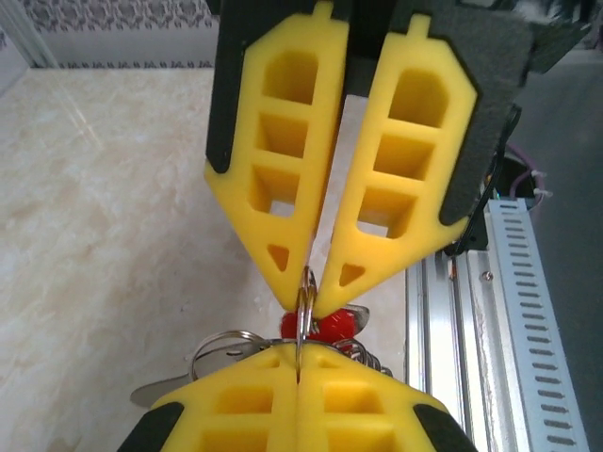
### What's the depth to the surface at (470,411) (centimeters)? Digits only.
29.2

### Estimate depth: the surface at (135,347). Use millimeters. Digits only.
353

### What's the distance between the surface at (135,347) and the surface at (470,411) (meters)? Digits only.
0.301

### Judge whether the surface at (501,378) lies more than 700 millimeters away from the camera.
Nope.

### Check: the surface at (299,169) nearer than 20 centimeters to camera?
Yep.

